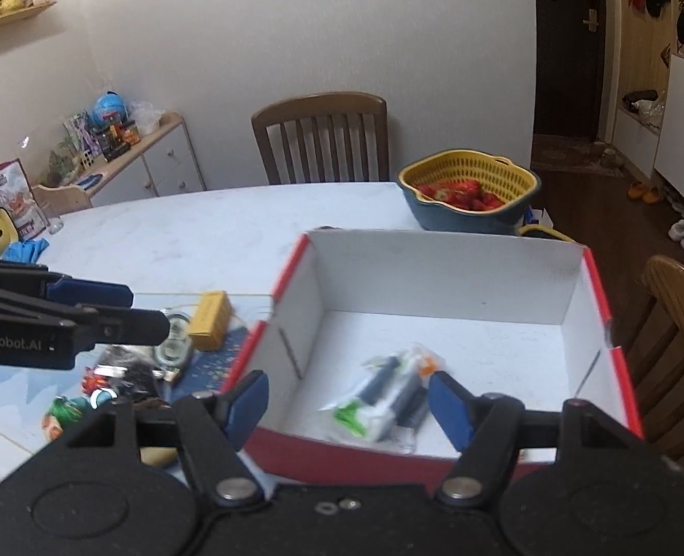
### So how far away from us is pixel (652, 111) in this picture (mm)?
1704

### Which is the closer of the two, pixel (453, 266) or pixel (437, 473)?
pixel (437, 473)

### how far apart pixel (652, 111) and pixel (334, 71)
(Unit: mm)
2156

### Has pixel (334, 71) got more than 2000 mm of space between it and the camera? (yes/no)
no

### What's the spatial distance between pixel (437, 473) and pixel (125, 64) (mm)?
1634

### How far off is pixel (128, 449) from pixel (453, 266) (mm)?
339

